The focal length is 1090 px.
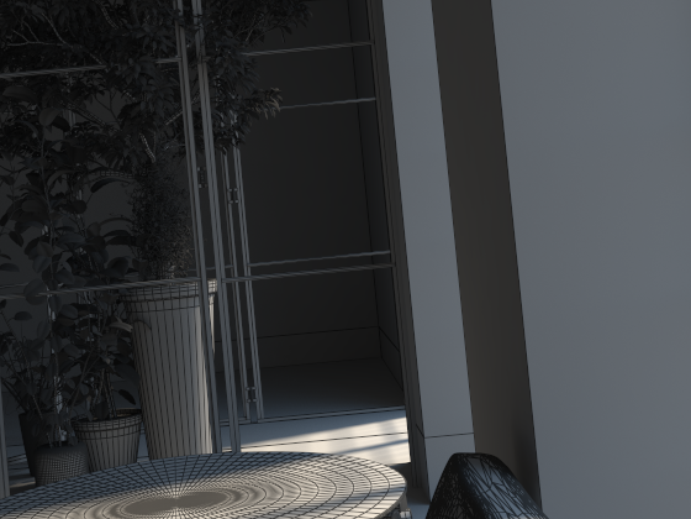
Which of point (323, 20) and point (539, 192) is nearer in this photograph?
point (539, 192)

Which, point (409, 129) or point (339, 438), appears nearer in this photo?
point (409, 129)

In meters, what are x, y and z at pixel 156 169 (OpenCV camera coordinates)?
(-1.11, -0.52, 6.34)

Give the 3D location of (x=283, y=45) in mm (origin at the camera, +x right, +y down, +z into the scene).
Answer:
(-651, -2240, 11324)

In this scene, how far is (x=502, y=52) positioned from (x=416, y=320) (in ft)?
9.28

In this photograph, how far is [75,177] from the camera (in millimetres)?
6604

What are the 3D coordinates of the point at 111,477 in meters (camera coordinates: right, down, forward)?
(-0.98, 0.91, 4.59)

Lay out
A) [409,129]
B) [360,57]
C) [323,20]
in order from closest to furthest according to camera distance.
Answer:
[409,129] → [360,57] → [323,20]

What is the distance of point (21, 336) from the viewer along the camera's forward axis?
11.3 metres

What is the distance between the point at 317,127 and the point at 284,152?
43 centimetres

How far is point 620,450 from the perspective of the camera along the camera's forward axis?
8.10 ft

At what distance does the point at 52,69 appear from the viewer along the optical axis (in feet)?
17.9

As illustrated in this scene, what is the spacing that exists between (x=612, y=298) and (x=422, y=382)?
9.08 feet

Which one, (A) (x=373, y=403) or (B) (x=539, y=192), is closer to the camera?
(B) (x=539, y=192)

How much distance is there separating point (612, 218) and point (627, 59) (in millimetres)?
355

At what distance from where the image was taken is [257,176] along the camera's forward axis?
11.3 metres

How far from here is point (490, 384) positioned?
3.02 metres

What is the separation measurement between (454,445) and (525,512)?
121 inches

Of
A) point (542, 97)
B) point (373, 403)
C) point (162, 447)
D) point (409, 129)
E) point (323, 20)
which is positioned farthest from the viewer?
point (323, 20)

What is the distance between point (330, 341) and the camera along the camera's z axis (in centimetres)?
1141

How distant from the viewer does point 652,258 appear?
2465mm

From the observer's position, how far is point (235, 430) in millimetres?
5540

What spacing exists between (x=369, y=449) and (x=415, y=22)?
270 centimetres
